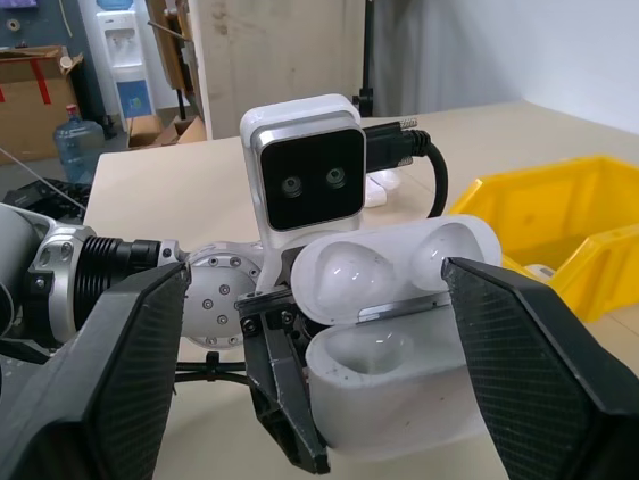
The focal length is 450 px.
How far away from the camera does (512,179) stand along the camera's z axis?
1.324 ft

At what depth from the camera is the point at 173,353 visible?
3.42 inches

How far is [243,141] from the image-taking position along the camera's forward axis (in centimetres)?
18.0

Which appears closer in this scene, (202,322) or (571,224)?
(202,322)

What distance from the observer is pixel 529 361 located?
0.071 m

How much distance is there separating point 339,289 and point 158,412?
0.051 m

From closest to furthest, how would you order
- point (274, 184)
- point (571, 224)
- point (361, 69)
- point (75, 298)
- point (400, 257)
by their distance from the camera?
point (400, 257) < point (274, 184) < point (75, 298) < point (571, 224) < point (361, 69)

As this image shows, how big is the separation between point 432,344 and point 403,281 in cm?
1.6

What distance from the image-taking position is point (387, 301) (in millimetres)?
112

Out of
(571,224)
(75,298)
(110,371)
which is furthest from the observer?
(571,224)

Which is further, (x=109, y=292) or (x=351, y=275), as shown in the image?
(x=351, y=275)

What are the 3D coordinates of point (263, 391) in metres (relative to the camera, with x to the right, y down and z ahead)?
(-0.017, 0.045, 0.134)

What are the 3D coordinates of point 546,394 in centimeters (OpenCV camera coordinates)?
(3.3, 2.2, 6.7)

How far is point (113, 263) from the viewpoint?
230mm

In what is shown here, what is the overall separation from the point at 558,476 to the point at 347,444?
5.1 centimetres

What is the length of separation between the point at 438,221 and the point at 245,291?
0.158 meters

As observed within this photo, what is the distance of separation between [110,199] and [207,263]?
0.388m

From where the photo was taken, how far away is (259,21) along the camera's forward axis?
116.2 centimetres

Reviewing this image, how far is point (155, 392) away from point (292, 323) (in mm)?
92

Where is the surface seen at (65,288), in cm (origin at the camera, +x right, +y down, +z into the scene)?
(-12.6, 2.4, 21.7)

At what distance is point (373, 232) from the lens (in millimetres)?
112

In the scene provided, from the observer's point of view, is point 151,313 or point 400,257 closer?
point 151,313

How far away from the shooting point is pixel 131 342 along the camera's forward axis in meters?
0.066
